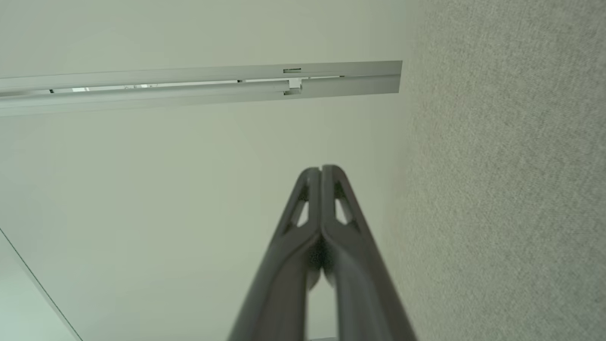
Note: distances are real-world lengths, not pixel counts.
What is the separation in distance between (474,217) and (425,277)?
0.437ft

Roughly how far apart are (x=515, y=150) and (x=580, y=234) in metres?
0.058

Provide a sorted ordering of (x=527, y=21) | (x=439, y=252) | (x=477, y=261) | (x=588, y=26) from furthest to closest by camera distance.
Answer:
(x=439, y=252) → (x=477, y=261) → (x=527, y=21) → (x=588, y=26)

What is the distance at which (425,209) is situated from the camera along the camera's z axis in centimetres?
35.9

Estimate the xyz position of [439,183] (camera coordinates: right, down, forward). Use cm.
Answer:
(11.6, 1.1, 31.8)

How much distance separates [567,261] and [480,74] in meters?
0.123

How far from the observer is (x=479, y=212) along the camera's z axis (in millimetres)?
252

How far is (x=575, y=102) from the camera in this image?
16.1cm

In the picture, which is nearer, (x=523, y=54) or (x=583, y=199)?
(x=583, y=199)

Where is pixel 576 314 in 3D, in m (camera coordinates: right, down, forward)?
(0.127, 0.067, 0.172)

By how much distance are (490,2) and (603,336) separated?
184mm

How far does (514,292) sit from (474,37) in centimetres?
16.2

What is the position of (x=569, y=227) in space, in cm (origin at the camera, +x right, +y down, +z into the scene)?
(12.3, 2.6, 17.1)

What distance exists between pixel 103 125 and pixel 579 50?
72.0 cm

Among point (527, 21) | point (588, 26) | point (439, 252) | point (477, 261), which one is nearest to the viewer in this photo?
point (588, 26)

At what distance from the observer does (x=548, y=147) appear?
180 millimetres

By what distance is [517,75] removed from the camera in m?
0.199

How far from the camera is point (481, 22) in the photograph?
23.0cm

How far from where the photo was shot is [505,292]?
0.228 m

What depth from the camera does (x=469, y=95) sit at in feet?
0.833

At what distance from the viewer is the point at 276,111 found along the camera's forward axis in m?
0.697

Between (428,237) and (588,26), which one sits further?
(428,237)

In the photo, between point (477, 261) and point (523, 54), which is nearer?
point (523, 54)
